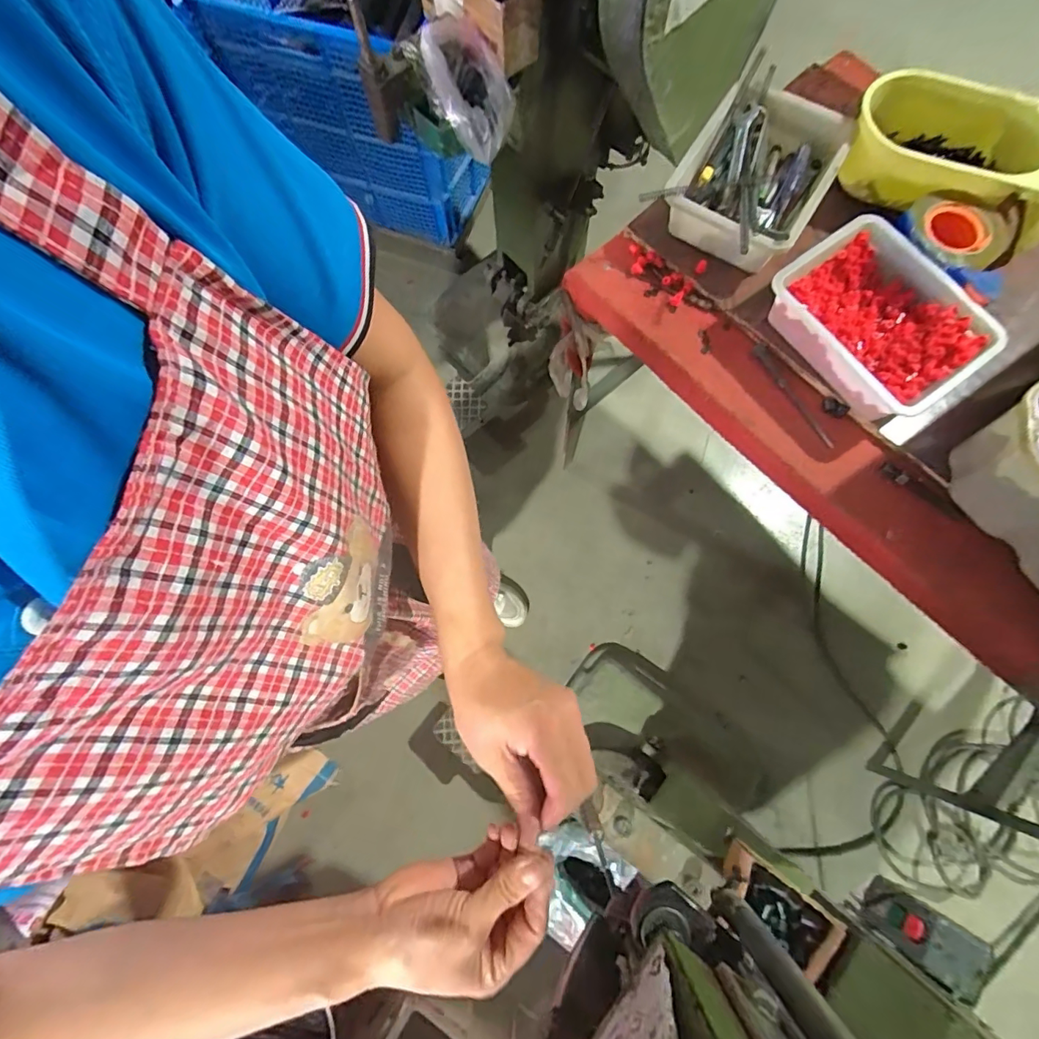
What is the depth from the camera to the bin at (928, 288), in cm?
62.3
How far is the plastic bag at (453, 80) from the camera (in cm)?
79.1
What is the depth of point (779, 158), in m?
0.61
